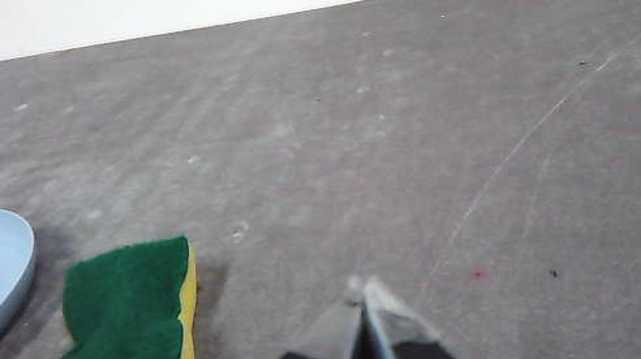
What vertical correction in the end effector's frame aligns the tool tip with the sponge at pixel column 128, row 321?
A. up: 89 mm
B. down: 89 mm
B. down: 89 mm
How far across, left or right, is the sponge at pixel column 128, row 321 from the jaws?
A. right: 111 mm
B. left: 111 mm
B. left: 111 mm
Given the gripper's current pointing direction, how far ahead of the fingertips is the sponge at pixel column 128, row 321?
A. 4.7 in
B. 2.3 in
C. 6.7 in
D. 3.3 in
A. 4.7 in
